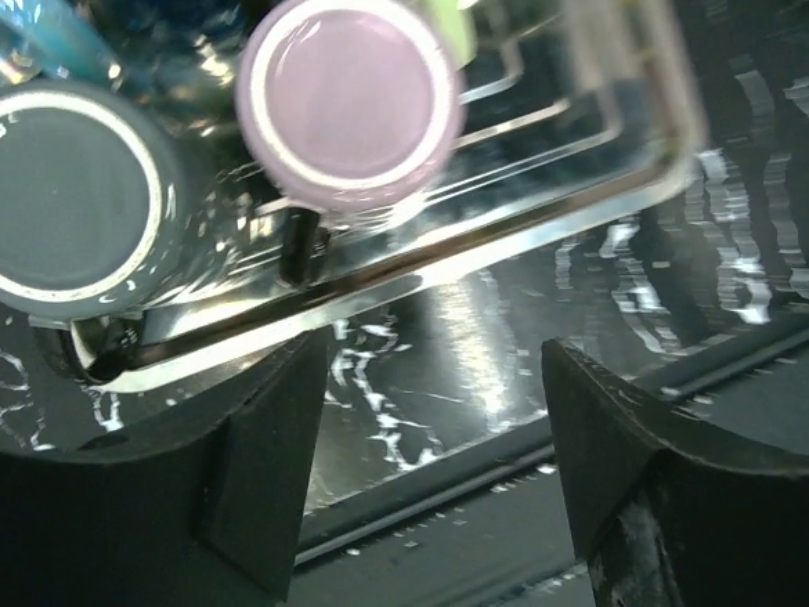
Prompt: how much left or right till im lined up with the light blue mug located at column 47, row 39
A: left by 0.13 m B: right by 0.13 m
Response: A: left by 0.13 m

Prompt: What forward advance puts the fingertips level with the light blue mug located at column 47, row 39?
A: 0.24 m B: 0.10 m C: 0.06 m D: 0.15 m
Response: B: 0.10 m

